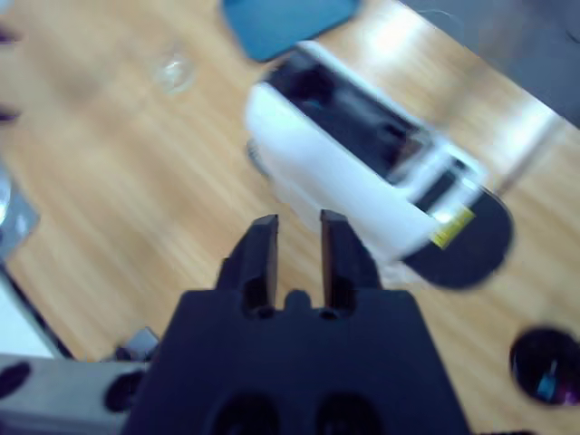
line length the machine located at (362, 163) to the spot at pixel (264, 81) ... 108 mm
the machine located at (362, 163) depth (from camera) ... 207 mm
the spot at pixel (223, 41) z-depth ... 488 mm
the spot at pixel (264, 81)-the spot at pixel (192, 61) closer to camera ... the spot at pixel (264, 81)
distance camera to the spot at pixel (157, 19) ... 502 mm
measured distance the spot at pixel (376, 252) to the spot at pixel (275, 190) ... 222 mm
